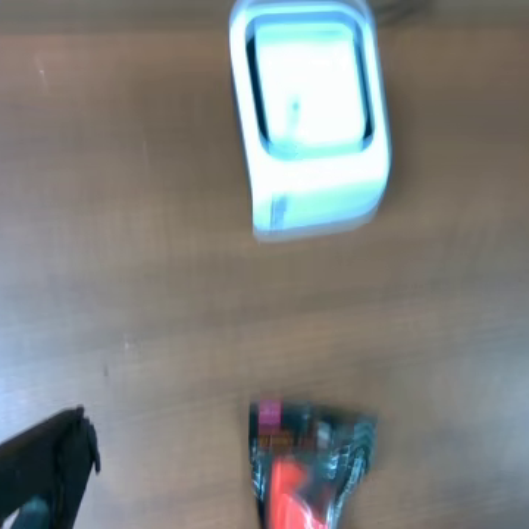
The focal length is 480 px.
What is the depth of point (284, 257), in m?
0.339
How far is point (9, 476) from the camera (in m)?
0.072
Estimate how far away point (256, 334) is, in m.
0.322
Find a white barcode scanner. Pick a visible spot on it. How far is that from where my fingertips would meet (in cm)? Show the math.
Where the fingertips would meet: pixel (326, 434), depth ≈ 9.5 cm
White barcode scanner: pixel (303, 41), depth ≈ 28.7 cm
Forward = object depth - fingertip depth = 28.7 - 9.5 = 19.2 cm
Right of the fingertips ≈ -1.6 cm
Down from the fingertips ≈ -16.9 cm
Total distance = √(forward² + right² + down²) = √(19.2² + (-1.6)² + (-16.9)²) = 25.6 cm
